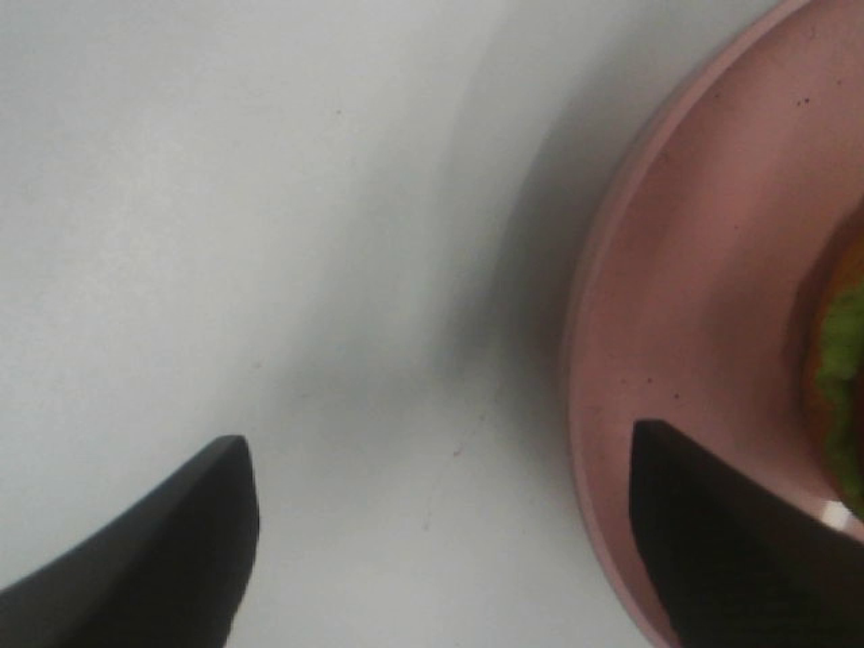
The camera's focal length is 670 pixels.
Operator: so is the pink plate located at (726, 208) left of the tool tip or what
Return a boolean.
Robot: False
Operator: How far is the pink plate from the tool's pointing line, up or down, in the wrist camera image? Measure in inches. Tell me briefly.
Robot: 1.2 in up in the wrist view.
